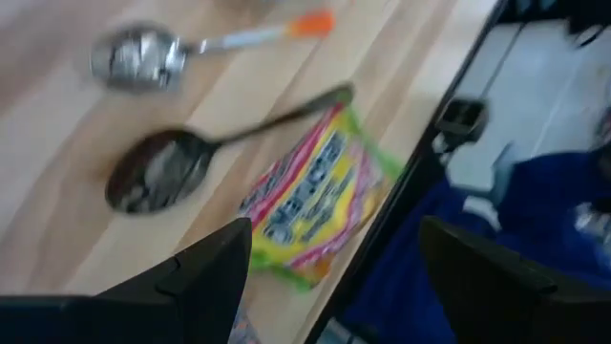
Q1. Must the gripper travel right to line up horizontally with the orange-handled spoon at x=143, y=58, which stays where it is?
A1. Nope.

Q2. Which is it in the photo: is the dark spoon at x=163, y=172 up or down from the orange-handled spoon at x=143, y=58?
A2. Down.

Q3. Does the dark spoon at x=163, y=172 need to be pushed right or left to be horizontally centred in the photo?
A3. Right.

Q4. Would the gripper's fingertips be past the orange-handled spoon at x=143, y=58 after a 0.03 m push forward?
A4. Nope.

